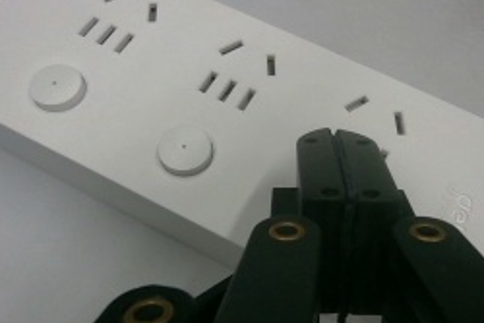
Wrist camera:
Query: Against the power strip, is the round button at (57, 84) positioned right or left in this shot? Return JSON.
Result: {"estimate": "left"}
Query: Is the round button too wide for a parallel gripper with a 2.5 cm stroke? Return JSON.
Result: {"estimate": false}
